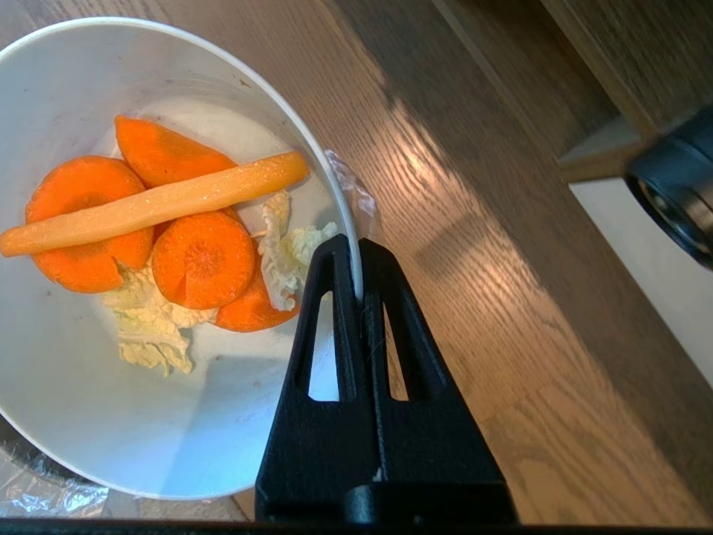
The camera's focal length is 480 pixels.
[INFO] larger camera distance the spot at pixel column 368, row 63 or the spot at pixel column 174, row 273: the spot at pixel column 368, row 63
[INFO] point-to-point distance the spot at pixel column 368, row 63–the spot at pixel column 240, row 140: 406 millimeters
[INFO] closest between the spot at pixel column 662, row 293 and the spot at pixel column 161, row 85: the spot at pixel column 161, row 85
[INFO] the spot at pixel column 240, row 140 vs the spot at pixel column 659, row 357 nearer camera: the spot at pixel column 240, row 140
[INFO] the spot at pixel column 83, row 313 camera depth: 149 millimeters
